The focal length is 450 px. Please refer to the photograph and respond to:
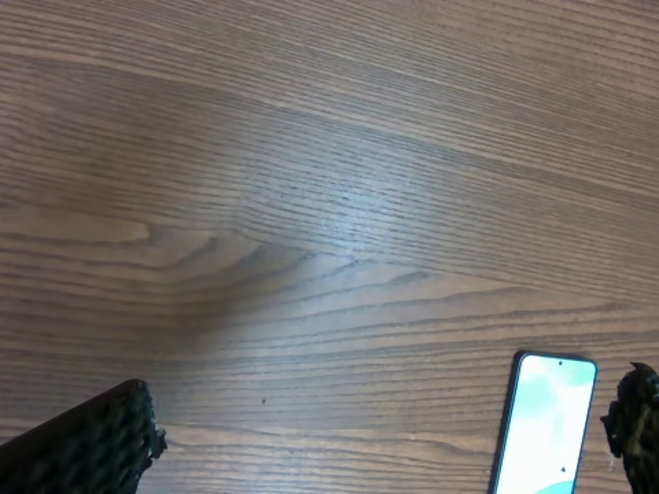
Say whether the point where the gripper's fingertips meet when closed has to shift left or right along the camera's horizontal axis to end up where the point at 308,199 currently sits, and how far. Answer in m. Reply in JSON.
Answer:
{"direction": "left", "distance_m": 0.022}

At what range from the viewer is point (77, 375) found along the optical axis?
279mm

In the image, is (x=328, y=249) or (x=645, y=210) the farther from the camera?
(x=645, y=210)

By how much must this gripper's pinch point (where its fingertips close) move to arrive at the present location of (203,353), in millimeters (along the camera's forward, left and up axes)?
(197, 87, -34)

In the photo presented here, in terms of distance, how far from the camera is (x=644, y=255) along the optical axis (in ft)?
1.18

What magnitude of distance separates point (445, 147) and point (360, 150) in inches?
2.53

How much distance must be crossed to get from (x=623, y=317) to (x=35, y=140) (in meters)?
0.45

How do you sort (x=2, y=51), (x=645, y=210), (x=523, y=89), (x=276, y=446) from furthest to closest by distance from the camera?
(x=645, y=210) → (x=523, y=89) → (x=276, y=446) → (x=2, y=51)

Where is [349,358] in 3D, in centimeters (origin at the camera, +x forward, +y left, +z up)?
(31.2, -1.5, -7.8)

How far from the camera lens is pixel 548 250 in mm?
339

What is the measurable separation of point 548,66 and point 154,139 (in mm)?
290

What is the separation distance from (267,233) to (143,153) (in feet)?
0.29

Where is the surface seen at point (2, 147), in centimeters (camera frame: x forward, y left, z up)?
(26.5, 18.1, 5.5)

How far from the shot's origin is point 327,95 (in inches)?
11.74

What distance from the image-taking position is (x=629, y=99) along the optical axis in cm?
34.8

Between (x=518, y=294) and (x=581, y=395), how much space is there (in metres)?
0.10

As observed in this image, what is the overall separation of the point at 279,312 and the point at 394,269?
0.279 feet

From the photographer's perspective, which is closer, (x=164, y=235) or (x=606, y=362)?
(x=164, y=235)

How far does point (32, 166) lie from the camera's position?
26.8cm

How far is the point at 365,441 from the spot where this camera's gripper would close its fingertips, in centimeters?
24.7

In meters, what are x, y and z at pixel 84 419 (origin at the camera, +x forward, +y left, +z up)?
(0.077, 0.040, -0.028)

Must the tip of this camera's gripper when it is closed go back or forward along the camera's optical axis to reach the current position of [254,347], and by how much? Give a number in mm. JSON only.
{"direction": "forward", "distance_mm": 204}

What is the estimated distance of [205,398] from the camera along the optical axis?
29.4 cm

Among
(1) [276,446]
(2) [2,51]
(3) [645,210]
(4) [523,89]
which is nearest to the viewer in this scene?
(2) [2,51]

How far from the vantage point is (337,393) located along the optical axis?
12.25 inches

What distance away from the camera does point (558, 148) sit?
336 mm

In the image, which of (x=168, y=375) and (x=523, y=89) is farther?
(x=523, y=89)
